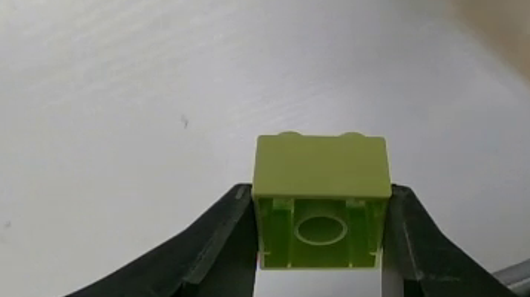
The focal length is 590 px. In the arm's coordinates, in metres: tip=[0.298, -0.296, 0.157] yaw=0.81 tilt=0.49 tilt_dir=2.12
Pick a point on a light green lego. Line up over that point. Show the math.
Light green lego: at (319, 204)
Going straight down, the gripper lands at: (308, 199)
Offset right in the image ≈ 0.001 m
Offset up in the image ≈ 0.006 m
Image right, in the arm's axes = (cos(yaw), sin(yaw)) = (cos(0.81), sin(0.81)) = (0.689, 0.724)
Image up, in the arm's axes = (-sin(yaw), cos(yaw)) = (-0.724, 0.689)
Move = offset right · image right + offset up · image up = 0.001 · (0.689, 0.724) + 0.006 · (-0.724, 0.689) = (-0.004, 0.005) m
Goal = tip + move = (0.298, -0.296) + (-0.004, 0.005) = (0.294, -0.291) m
Distance to move = √((-0.004)² + 0.005²) = 0.006 m
Already lined up (within 0.02 m)? 0.006 < 0.02, so yes
